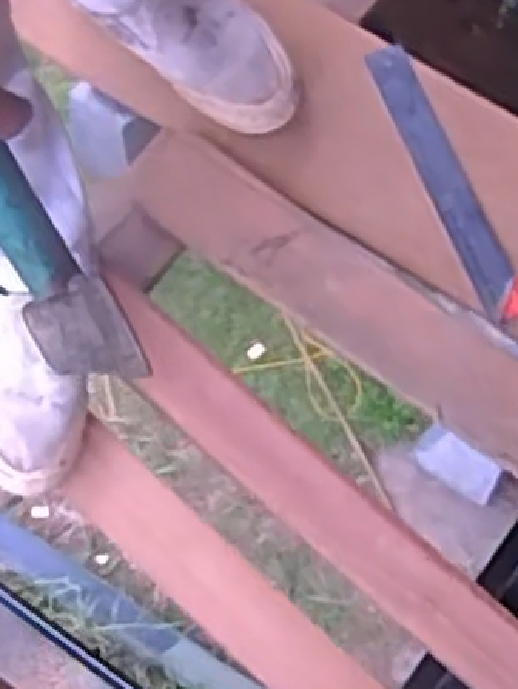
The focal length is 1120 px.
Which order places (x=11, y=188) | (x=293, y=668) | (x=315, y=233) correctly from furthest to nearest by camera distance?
(x=315, y=233) > (x=293, y=668) > (x=11, y=188)

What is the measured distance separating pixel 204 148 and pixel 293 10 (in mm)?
166

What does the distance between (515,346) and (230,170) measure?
313mm

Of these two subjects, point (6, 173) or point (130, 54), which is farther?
point (130, 54)

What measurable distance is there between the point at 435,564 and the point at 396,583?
0.04 m

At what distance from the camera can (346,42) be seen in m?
1.12

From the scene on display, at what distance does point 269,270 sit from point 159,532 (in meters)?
0.26

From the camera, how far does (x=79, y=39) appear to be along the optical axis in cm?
114.9

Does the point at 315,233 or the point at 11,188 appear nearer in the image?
the point at 11,188

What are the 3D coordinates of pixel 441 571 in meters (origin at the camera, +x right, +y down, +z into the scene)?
(0.160, 0.198, 0.964)

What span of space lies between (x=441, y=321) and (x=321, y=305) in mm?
111

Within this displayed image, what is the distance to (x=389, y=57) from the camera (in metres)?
1.12

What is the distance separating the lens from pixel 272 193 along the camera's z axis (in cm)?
106.2

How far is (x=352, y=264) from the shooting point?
3.433 feet

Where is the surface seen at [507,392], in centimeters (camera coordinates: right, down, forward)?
(22.5, 4.4, 101.7)

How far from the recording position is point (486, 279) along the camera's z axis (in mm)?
1059

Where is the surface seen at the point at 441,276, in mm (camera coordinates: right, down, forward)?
(170, -62, 1058)

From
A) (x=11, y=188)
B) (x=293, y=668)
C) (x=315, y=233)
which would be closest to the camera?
(x=11, y=188)

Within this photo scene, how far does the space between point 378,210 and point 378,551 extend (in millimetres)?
315

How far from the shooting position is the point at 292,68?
42.92 inches

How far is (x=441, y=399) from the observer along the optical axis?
1021 millimetres

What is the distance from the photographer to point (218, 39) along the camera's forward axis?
1.09 metres

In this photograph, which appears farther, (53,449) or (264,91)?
(264,91)
